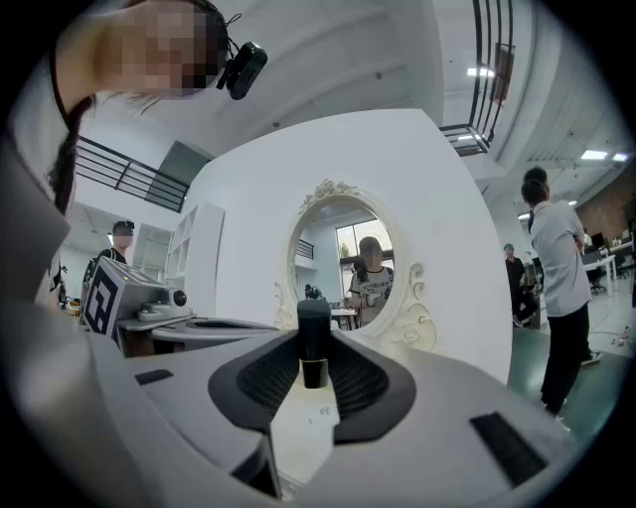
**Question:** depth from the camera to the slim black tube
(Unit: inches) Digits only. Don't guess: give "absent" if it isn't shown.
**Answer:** 3.8

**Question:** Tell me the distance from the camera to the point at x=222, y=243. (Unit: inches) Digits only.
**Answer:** 42.3

